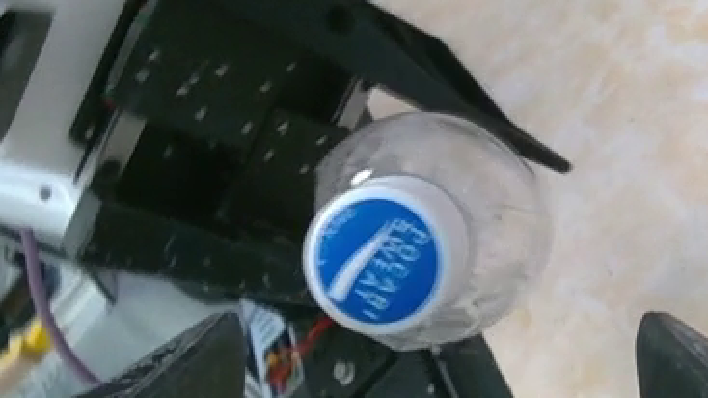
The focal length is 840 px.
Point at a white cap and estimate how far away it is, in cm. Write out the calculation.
Pixel: (386, 242)
Opposite edges: (313, 296), (462, 215)
Apparent size = √((462 - 313)² + (296 - 215)²) = 170 px
Real size ≈ 3.3 cm
Depth = focal length × real size / apparent size = 840 × 3.3 / 170 = 16.3 cm
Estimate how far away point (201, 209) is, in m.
0.272
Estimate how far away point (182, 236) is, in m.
0.243
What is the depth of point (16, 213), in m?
0.236
